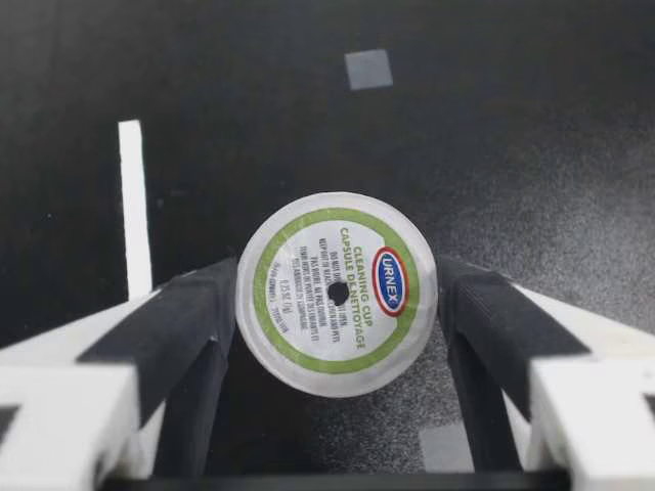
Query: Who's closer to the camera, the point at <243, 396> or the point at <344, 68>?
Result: The closer one is the point at <243, 396>.
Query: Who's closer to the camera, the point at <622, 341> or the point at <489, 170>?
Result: The closer one is the point at <622, 341>.
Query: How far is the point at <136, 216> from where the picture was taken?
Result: About 26.1cm from the camera.
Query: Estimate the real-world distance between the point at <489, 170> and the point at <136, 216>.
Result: It's about 14.4cm.
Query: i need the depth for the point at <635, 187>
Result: Depth: 26.8cm.
